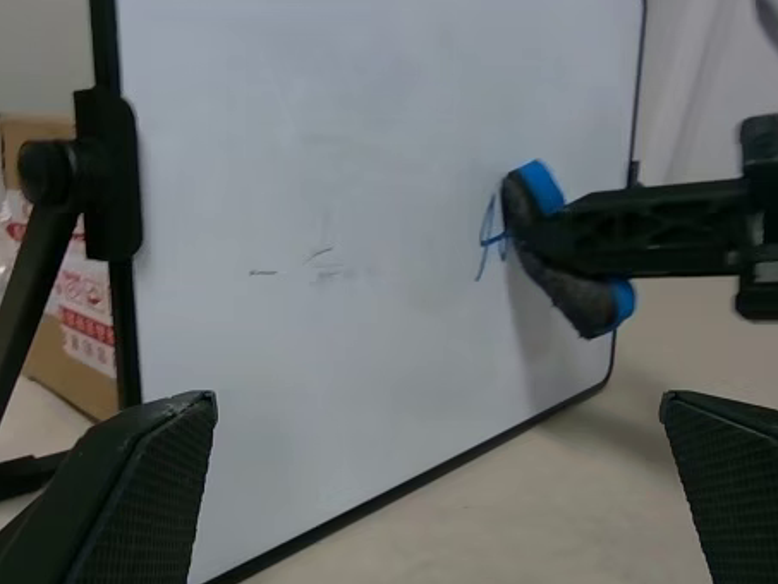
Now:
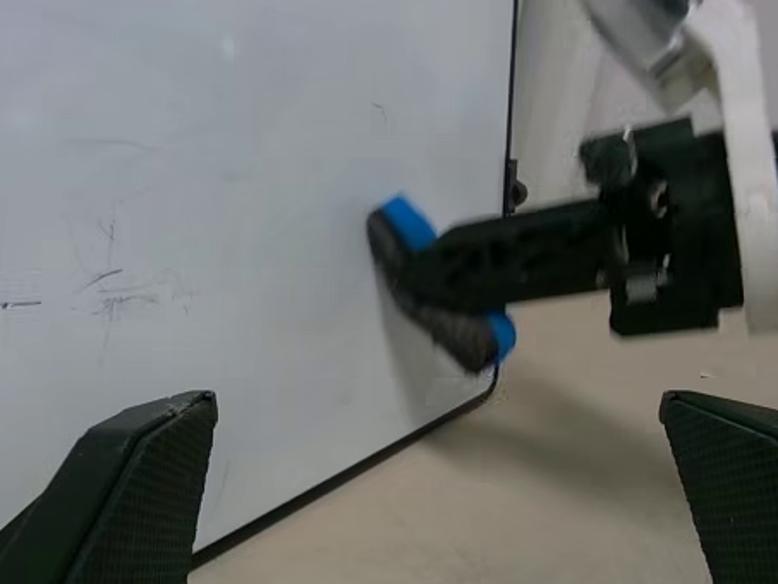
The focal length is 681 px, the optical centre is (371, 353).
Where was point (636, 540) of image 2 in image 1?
hidden
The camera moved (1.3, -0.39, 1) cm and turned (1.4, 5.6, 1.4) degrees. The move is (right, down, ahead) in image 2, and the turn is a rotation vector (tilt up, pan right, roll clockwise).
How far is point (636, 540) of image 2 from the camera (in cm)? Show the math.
Same point in image 1: hidden, so can't triangulate
Depth: about 24.8 cm
